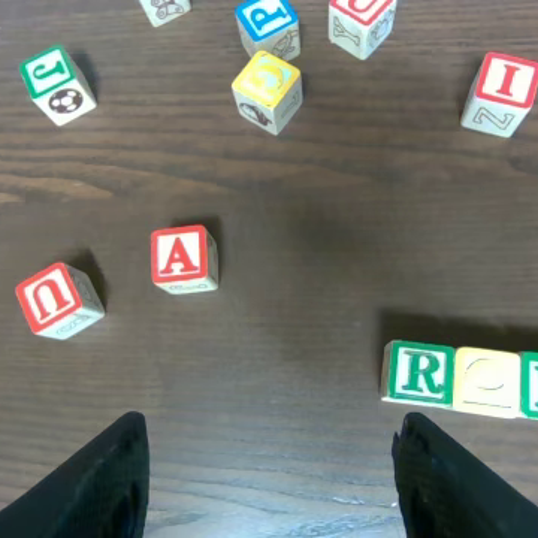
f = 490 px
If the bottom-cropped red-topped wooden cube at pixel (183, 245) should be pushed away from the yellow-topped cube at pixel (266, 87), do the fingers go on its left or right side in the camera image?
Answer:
right
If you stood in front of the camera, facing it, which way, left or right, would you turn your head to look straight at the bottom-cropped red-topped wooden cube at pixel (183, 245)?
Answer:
right
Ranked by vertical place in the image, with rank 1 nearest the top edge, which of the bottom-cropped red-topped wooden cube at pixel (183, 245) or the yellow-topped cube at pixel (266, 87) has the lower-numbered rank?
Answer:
the yellow-topped cube
